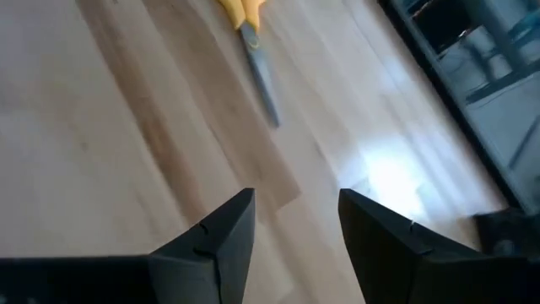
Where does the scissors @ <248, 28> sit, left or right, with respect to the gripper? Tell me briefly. To bring the tool in line with the scissors @ <248, 28>, nudge it left.
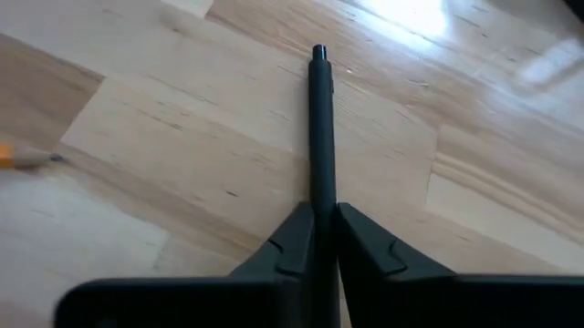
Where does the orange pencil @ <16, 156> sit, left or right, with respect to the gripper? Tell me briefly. To bring the tool in line with the orange pencil @ <16, 156>, nudge it left.
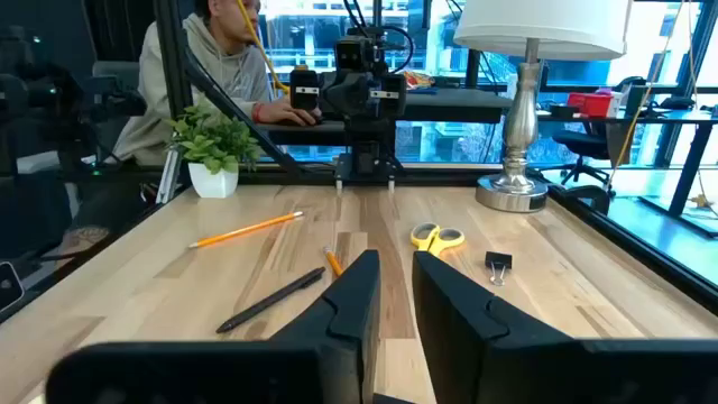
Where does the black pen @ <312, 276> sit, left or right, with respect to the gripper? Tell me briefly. To bring the tool in line with the black pen @ <312, 276>, nudge it left.
